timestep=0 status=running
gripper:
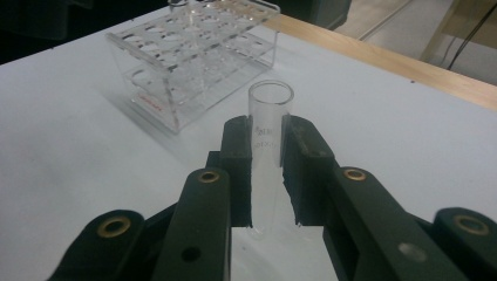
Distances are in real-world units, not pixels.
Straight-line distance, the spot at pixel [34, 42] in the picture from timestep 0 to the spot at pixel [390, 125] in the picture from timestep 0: 52.3 centimetres.
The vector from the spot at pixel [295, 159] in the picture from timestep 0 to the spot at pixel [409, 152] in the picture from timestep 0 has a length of 20.1 centimetres.
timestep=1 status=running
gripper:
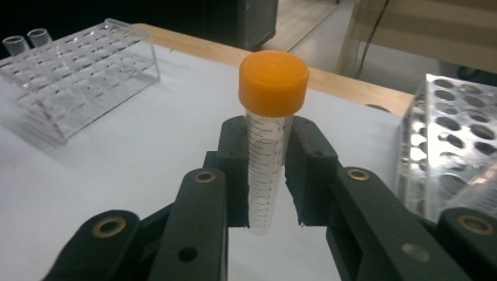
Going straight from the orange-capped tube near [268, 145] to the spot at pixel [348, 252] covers 3.8 centimetres.
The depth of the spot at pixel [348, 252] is 6.7 centimetres.
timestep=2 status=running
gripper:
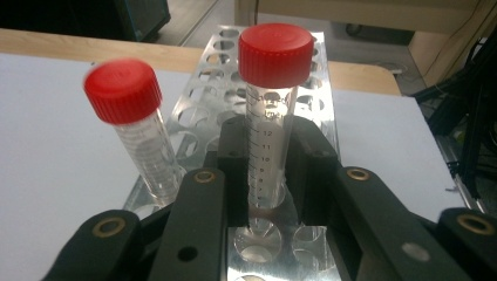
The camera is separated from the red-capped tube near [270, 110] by 7.5 centimetres.
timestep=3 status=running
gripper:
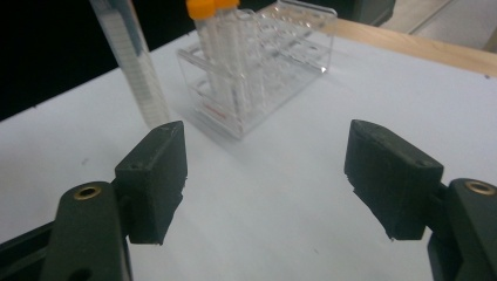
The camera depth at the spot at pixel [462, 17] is 180.3 centimetres.
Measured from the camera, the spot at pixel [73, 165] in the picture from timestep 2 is 21.8 centimetres away.
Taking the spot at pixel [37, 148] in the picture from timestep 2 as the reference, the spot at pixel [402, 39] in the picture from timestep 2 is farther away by 166.6 centimetres.
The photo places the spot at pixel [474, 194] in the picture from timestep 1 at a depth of 13.1 centimetres.
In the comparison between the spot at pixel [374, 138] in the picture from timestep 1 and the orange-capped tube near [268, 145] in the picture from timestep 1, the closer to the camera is the orange-capped tube near [268, 145] in the picture from timestep 1.
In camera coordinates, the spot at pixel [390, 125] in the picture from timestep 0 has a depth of 25.7 centimetres.
